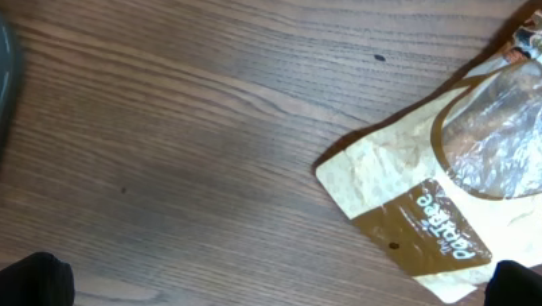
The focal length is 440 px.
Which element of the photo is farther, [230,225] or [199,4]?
[230,225]

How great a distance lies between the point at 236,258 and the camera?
32.3cm

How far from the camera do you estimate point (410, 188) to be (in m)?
0.287

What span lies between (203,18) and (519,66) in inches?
8.54

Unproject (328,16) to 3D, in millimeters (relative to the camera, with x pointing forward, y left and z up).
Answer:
(305, -41, 97)

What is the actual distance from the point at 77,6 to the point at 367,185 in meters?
0.232

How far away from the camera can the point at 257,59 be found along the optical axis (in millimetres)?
305

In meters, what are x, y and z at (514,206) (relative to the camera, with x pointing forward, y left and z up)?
(0.280, -0.157, -0.035)

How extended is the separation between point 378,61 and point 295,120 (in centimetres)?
7.4

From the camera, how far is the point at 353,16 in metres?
0.306

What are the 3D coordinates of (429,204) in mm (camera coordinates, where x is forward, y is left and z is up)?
(284, -103, -33)

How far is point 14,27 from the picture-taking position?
28.9cm

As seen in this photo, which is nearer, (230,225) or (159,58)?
(159,58)

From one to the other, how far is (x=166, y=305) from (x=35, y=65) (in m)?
0.191

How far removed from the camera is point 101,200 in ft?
1.017

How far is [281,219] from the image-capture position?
322mm

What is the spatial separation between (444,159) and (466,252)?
0.203ft

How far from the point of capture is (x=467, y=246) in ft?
0.933

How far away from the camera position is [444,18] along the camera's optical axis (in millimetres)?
311

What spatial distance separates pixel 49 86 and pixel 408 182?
0.821 ft

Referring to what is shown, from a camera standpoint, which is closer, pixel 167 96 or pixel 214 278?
pixel 167 96
